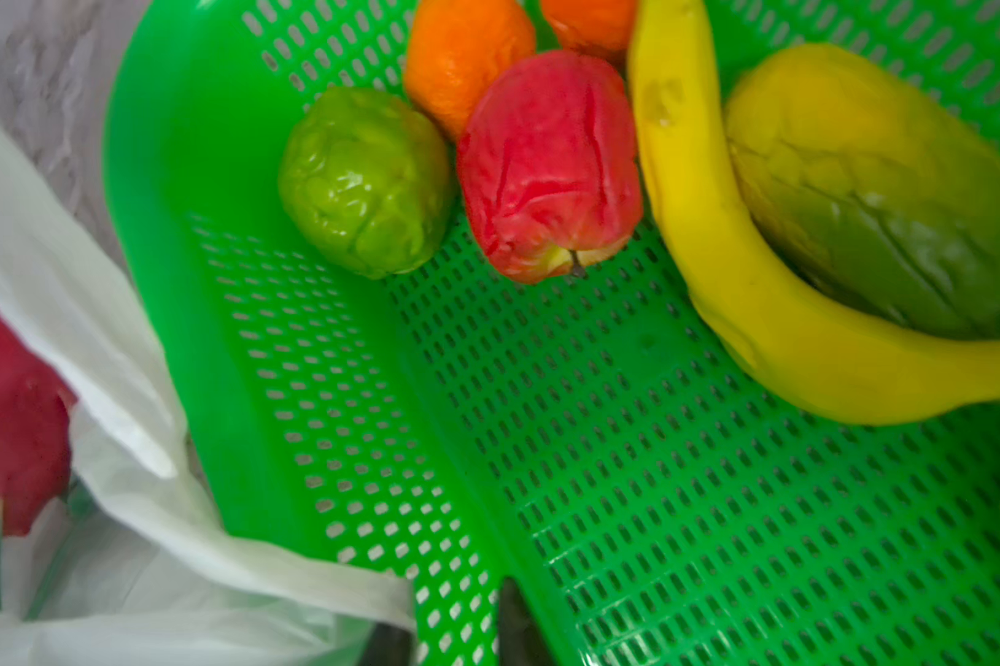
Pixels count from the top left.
Of the green-yellow oblong fruit at (884,197) and the large orange at (471,37), the one farther from the camera is the large orange.
The green round fruit at (364,164) measures 7 centimetres across.
From the lens, the green round fruit at (364,164) is about 15 centimetres away.
